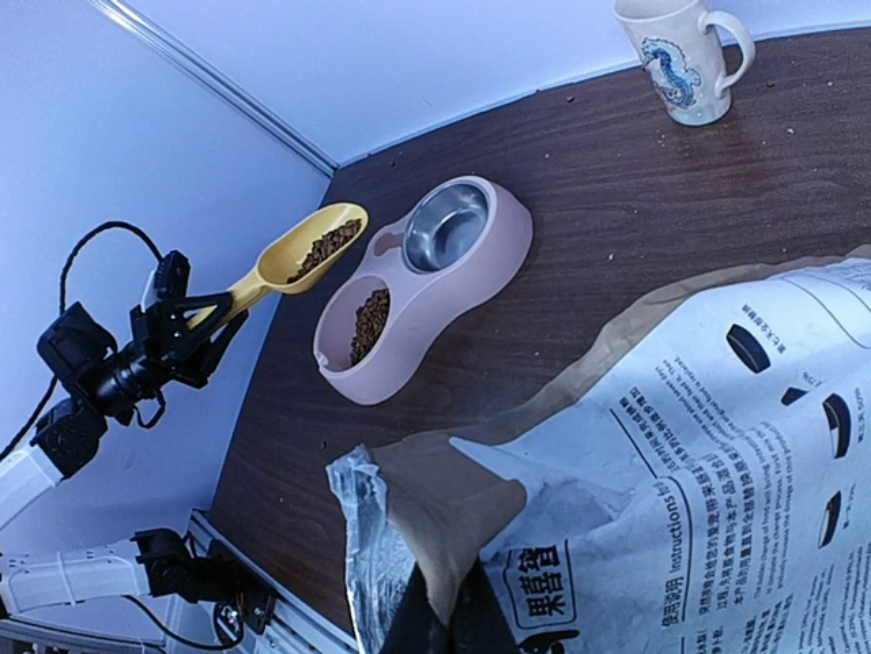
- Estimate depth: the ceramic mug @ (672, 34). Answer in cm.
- The camera is 30.5 cm from the ceramic mug @ (672, 34).
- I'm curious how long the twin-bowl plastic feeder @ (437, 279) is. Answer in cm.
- Maybe 28.7 cm.
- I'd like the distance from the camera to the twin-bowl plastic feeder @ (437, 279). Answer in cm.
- Depth: 46.1 cm.
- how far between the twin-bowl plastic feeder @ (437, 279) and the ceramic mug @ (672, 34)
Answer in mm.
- It's about 324 mm.
